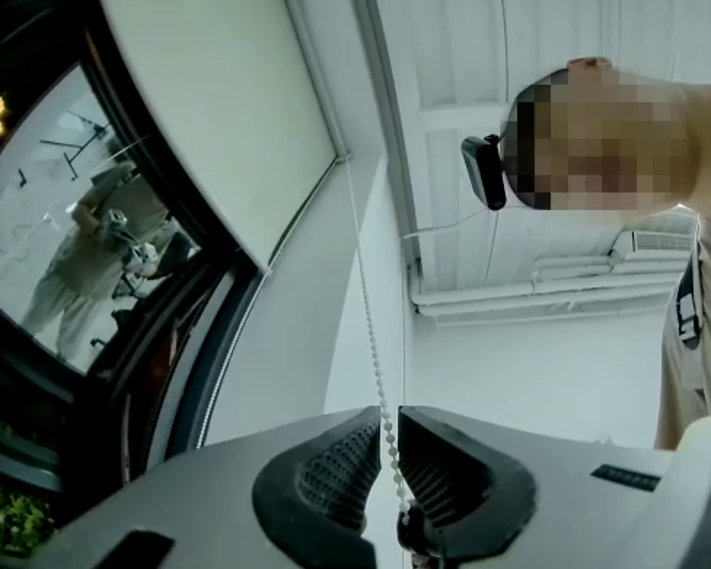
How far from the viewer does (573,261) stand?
1.424 metres

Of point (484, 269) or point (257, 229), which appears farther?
point (484, 269)

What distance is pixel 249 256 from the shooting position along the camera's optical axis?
53.4 cm

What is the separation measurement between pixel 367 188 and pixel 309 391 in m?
0.634

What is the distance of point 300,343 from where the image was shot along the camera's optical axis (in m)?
0.385

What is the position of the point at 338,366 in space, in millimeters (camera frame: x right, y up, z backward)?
(-30, -136, -353)

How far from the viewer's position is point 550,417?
1.134m

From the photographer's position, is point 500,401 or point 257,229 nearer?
point 257,229

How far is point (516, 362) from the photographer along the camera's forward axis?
4.989 ft

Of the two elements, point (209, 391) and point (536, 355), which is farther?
point (536, 355)

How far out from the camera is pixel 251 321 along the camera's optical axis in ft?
1.539

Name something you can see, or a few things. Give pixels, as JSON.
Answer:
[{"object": "chain", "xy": [369, 321]}, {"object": "window", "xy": [56, 218]}, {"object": "blind", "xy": [216, 117]}]

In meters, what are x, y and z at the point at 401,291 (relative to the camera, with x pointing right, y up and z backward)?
(0.261, -0.036, -1.241)

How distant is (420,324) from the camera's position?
2.068m

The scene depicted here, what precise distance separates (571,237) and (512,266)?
602 mm

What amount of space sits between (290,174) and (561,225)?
195.0cm

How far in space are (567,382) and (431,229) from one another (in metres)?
1.740

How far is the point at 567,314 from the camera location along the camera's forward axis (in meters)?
1.532
